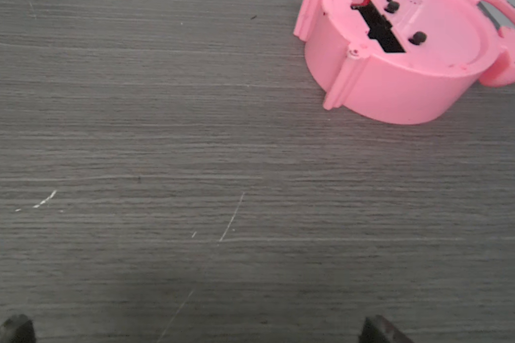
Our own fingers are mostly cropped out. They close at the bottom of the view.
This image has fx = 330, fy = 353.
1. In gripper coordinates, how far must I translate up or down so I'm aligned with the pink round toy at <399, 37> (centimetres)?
Up: 5.2 centimetres.
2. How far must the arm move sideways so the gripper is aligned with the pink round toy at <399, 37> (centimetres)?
Right: 10.4 centimetres.
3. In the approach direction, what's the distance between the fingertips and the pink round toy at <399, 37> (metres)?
0.140 metres.
